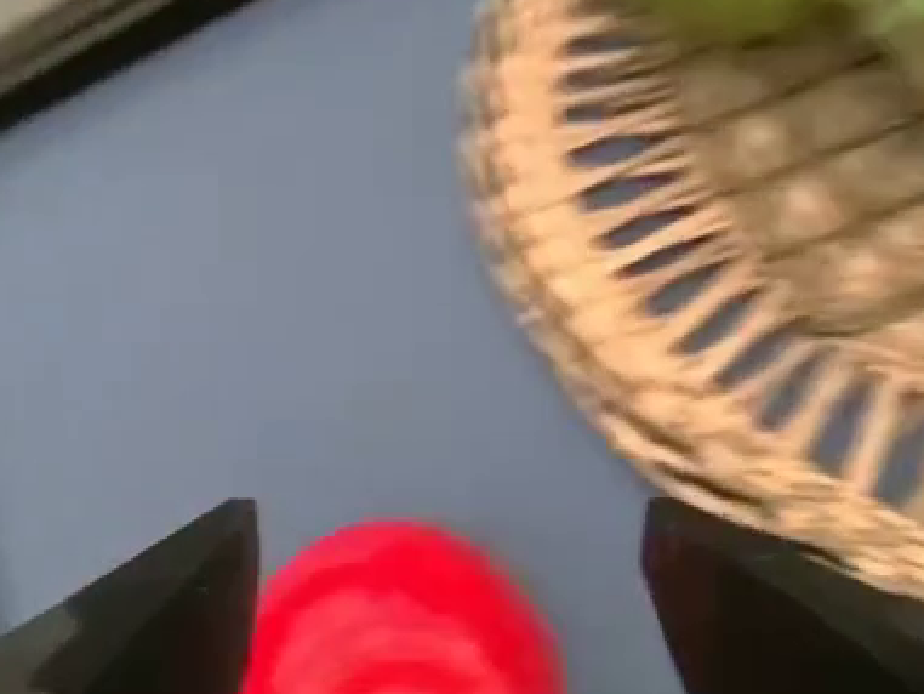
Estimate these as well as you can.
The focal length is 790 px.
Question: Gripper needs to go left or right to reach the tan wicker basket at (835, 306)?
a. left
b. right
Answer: b

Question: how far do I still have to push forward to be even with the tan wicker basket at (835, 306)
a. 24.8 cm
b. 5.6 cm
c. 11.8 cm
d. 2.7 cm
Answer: c

